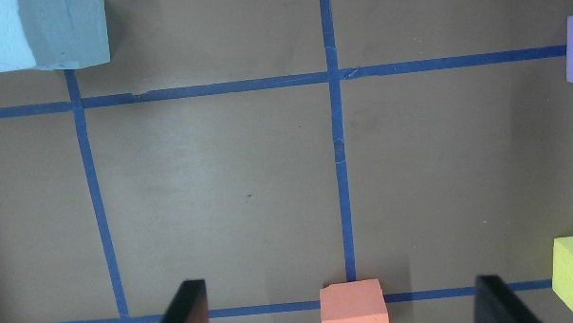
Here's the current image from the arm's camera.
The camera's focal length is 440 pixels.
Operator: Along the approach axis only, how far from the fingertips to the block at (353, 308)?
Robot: About 9.4 inches
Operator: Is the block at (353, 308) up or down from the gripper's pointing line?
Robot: Down
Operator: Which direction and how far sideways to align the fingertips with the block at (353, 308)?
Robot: 1.3 inches to the right
